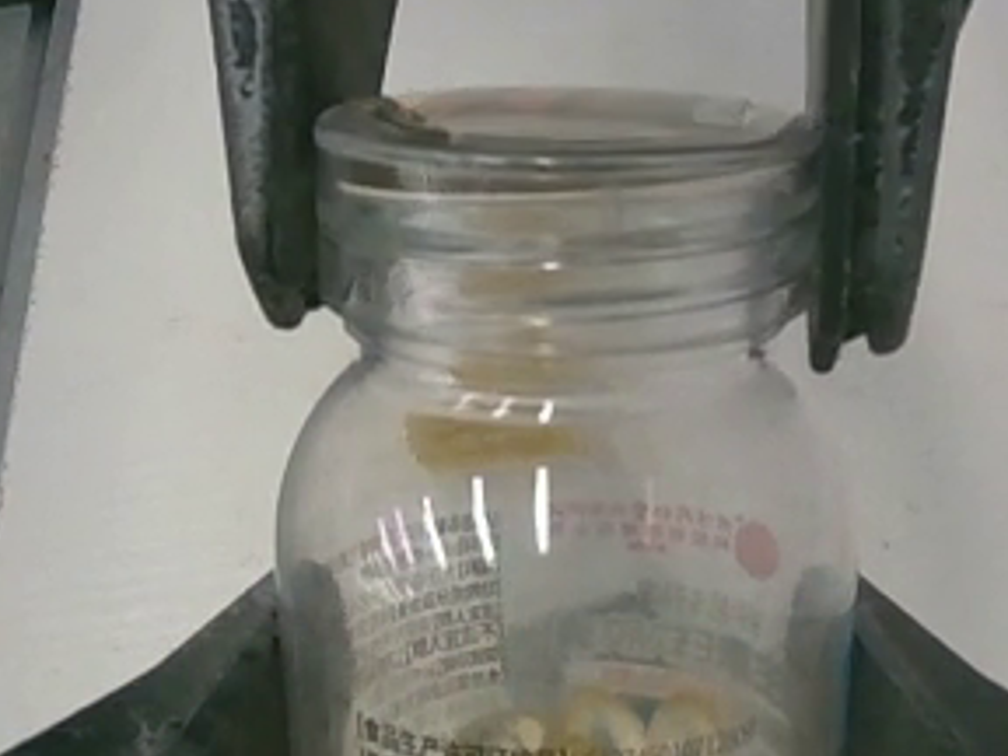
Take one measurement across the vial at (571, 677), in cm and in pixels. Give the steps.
Physical size ≈ 4.7 cm
Edges: (288, 677), (841, 677)
Size in the image = 841 - 288 = 553 px
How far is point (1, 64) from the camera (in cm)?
44.7
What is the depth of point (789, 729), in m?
0.111
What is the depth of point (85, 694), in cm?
33.2
